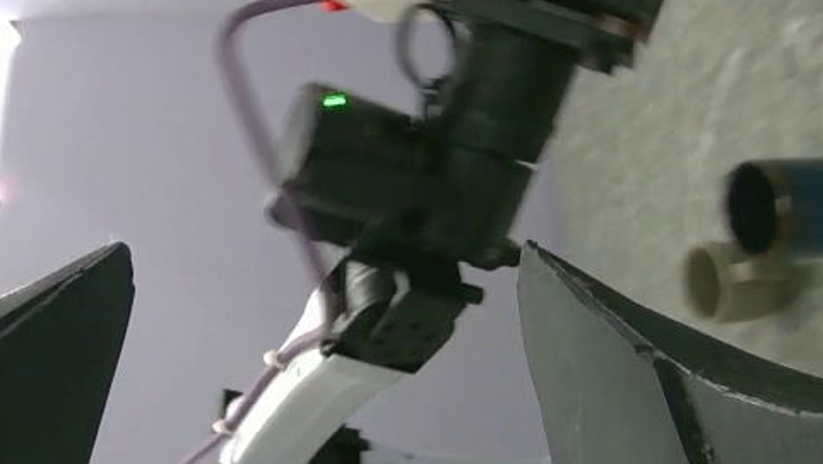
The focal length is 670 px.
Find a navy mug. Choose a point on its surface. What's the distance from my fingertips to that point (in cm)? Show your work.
Where the fingertips would meet: at (321, 264), depth ≈ 14.9 cm
Navy mug: at (786, 206), depth ≈ 40.1 cm
Ahead = object depth − fingertip depth = 40.1 − 14.9 = 25.2 cm
Right of the fingertips ≈ 27.1 cm
Down from the fingertips ≈ -0.3 cm
Distance = √(ahead² + right² + down²) = √(25.2² + 27.1² + (-0.3)²) = 37.0 cm
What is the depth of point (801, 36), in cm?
49.4
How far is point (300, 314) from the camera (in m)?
0.957
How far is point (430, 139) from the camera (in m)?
0.313
